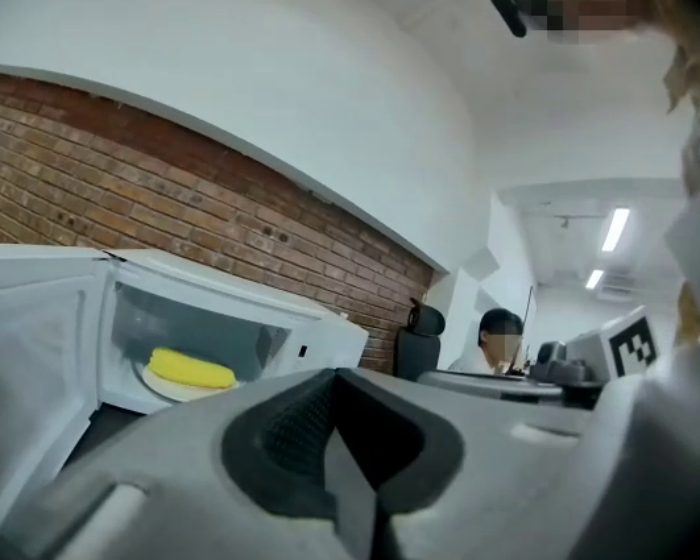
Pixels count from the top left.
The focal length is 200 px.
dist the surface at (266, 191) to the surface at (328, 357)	67.5 cm
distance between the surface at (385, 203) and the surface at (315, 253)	40.5 cm
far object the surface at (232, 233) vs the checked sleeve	not in the image
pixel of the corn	(191, 368)
